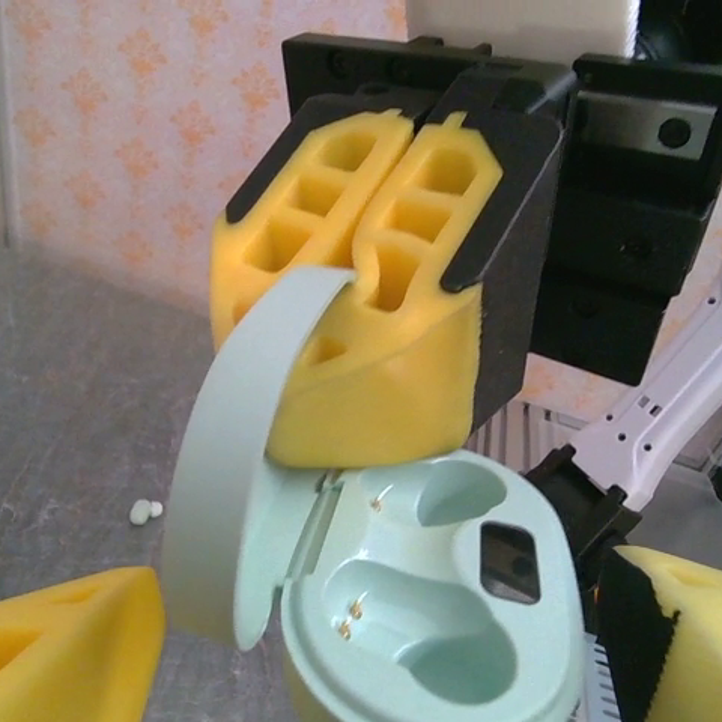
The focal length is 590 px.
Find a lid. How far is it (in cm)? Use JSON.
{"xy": [232, 497], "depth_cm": 6.6}
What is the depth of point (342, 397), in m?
0.088
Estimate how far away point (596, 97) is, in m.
0.118
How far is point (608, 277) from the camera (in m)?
0.133
